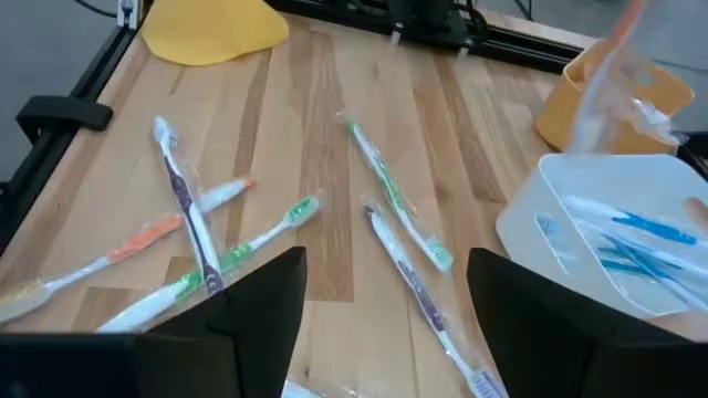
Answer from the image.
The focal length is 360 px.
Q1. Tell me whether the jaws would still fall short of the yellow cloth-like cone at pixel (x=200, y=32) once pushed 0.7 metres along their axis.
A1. no

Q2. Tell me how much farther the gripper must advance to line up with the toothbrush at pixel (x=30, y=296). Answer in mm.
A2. Measured along the approach axis, the fingertips are short of the toothbrush at pixel (x=30, y=296) by 84 millimetres.

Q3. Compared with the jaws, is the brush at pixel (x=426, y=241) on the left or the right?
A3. With the gripper as reference, the brush at pixel (x=426, y=241) sits to the right.

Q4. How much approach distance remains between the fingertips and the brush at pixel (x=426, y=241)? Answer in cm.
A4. Only counting the approach direction, the brush at pixel (x=426, y=241) is forward of the fingertip plane by 18.1 centimetres.

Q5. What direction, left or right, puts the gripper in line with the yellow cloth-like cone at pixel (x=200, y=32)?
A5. With respect to the fingers, the yellow cloth-like cone at pixel (x=200, y=32) is located on the left.

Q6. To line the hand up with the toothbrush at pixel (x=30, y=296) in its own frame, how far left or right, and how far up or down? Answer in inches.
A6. To line the gripper up with the toothbrush at pixel (x=30, y=296) in its own frame, it should move 8.1 inches to the left and 2.9 inches down.

